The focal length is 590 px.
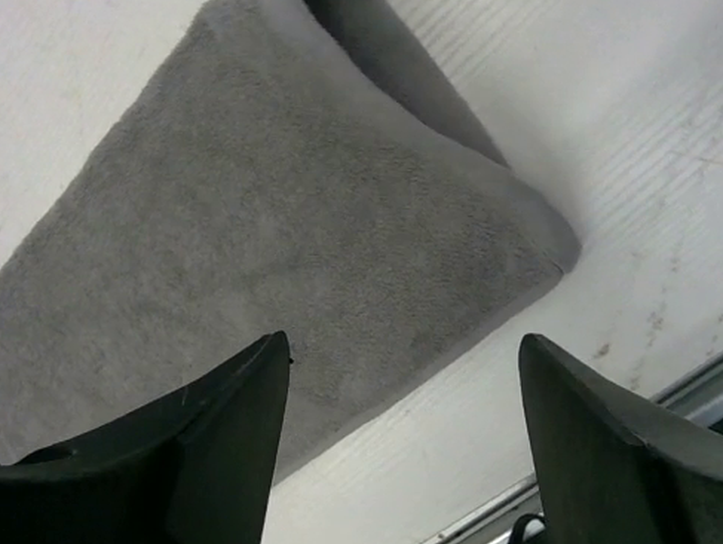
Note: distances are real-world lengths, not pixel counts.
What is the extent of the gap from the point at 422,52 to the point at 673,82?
3.77 inches

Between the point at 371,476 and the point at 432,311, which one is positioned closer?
the point at 432,311

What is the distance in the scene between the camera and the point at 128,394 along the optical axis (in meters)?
0.328

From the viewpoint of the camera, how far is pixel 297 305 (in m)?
0.281

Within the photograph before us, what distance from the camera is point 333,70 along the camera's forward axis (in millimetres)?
242

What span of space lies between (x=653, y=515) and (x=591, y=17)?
19.5 centimetres

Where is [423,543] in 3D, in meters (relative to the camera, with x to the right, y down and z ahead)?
(0.033, 0.144, 0.306)

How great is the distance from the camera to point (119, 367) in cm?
32.3

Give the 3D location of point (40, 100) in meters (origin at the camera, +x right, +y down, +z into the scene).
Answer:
(-0.150, -0.080, 0.284)

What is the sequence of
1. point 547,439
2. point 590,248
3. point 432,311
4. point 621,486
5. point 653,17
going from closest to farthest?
point 621,486 < point 547,439 < point 653,17 < point 590,248 < point 432,311

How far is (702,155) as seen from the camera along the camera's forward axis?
213 mm

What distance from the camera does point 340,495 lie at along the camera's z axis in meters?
0.310

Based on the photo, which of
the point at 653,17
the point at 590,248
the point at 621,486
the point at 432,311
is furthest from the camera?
the point at 432,311

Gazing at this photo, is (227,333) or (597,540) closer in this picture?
(597,540)

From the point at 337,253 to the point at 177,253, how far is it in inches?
3.21

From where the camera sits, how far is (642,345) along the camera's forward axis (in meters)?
0.242

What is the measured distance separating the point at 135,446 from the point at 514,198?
0.191 meters

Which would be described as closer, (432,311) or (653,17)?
(653,17)

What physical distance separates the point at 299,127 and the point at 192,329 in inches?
4.67

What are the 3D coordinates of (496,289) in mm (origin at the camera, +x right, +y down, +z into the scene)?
(59, 7, 252)

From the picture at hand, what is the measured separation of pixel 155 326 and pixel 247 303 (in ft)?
0.182

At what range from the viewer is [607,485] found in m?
0.082

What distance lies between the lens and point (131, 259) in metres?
0.299
